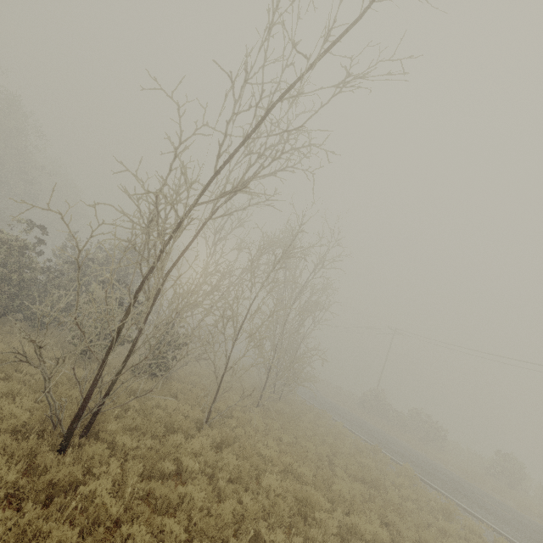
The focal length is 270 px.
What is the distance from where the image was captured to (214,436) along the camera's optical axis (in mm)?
9695

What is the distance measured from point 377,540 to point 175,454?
231 inches

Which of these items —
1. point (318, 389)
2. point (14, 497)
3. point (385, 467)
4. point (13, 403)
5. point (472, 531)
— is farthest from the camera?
point (318, 389)

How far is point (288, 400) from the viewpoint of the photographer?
21.8 m

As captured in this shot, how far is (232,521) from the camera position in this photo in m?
5.93

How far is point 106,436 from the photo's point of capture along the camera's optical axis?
276 inches

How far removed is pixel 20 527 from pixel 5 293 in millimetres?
12206

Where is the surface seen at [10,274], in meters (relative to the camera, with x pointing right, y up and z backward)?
(-11.85, -0.13, -12.34)

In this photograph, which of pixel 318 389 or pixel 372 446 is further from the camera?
pixel 318 389

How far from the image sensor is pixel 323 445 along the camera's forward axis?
1355 centimetres

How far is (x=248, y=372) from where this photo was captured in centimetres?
2752

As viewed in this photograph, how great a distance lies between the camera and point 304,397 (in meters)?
27.4

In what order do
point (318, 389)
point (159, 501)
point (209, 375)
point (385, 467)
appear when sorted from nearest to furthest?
point (159, 501)
point (385, 467)
point (209, 375)
point (318, 389)

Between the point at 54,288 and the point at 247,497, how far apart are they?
1413 centimetres

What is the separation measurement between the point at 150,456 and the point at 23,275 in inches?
463

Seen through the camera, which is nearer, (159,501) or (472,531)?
(159,501)

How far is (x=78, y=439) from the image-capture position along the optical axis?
21.4 ft

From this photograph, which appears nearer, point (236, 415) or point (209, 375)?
point (236, 415)

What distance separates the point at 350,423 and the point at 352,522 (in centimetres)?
1724

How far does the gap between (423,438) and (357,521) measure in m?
28.4

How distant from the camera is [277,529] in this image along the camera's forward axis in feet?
20.7
